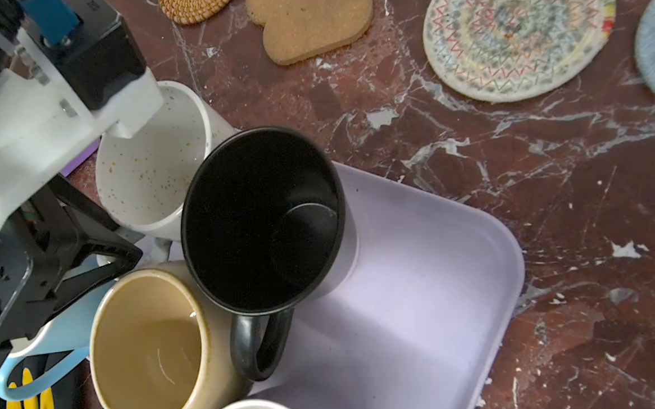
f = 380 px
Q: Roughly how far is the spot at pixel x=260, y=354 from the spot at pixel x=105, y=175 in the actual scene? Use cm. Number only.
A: 15.1
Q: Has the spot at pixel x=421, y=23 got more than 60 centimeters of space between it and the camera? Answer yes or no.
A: No
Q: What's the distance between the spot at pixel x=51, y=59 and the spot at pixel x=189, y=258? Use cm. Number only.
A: 10.4
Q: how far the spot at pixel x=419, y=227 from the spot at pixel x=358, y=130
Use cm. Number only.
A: 8.2
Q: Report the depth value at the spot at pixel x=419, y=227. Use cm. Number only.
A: 26.7
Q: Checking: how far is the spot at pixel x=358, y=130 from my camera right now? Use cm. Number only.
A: 29.7
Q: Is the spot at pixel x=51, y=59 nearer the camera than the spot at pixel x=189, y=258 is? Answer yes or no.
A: Yes
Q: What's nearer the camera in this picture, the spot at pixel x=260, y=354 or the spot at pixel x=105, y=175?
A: spot at pixel x=260, y=354
